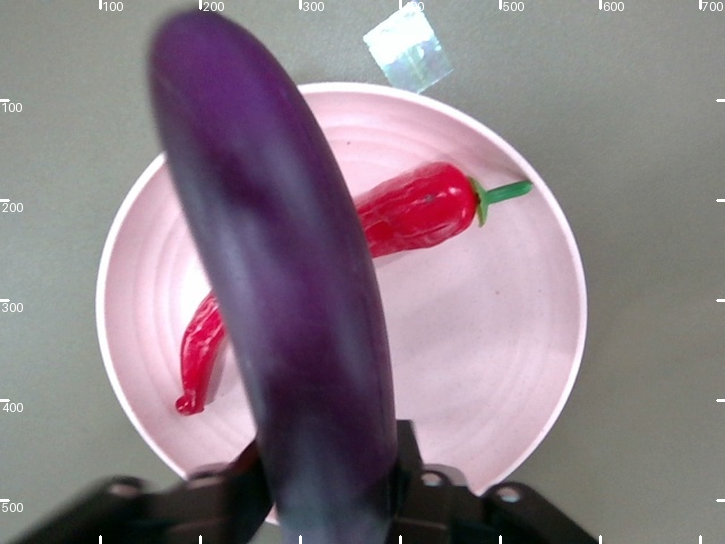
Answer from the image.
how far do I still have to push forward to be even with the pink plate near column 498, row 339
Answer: About 3 cm
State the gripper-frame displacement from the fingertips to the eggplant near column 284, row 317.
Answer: Left 1 cm, up 6 cm, back 6 cm
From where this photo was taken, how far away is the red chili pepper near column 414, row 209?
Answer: About 16 cm
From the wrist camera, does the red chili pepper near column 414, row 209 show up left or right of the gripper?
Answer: Right
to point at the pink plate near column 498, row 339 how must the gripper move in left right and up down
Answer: Right 7 cm, up 3 cm
